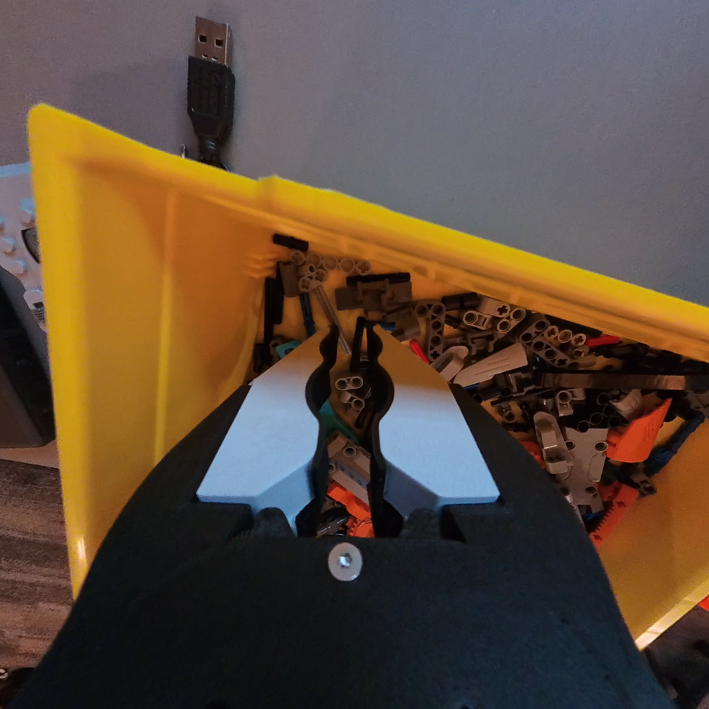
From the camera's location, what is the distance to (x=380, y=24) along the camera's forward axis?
11.5cm

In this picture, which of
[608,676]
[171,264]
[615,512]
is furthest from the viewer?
[615,512]

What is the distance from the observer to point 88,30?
4.54 inches

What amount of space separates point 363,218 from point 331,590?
60 mm

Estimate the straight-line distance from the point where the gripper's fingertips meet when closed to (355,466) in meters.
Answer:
0.084

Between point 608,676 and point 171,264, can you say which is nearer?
point 608,676

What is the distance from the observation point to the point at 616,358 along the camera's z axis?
0.160 m

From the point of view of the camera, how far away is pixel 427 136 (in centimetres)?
12.8

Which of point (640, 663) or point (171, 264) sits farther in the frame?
point (171, 264)

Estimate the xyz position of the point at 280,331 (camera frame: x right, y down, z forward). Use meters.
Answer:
(-0.040, -0.012, 0.160)

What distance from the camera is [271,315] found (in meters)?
0.152

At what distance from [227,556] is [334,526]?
0.557 ft

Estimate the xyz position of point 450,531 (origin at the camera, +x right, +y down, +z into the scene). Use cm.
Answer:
(2.0, 3.7, 6.1)

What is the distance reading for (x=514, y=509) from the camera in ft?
0.201

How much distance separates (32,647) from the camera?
1579 mm

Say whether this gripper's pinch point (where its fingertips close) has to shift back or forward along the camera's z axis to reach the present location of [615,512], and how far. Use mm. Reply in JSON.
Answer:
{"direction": "forward", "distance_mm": 38}

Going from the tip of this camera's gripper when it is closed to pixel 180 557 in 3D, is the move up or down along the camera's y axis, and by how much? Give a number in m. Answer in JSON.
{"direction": "down", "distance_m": 0.051}

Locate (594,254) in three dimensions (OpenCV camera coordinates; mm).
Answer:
(117, -49, 146)

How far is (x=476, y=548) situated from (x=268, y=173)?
0.154m

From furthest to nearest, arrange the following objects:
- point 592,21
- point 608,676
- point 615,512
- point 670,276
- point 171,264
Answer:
point 615,512
point 670,276
point 592,21
point 171,264
point 608,676

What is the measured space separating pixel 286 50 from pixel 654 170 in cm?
16.6

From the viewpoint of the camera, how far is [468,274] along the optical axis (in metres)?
0.063

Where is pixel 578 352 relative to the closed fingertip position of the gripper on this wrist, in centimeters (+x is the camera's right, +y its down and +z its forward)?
(11.8, 1.3, 0.4)

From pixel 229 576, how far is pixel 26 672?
9.690 ft

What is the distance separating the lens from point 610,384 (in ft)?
0.496

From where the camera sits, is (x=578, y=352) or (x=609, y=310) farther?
(x=578, y=352)

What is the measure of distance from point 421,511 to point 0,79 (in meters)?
0.222
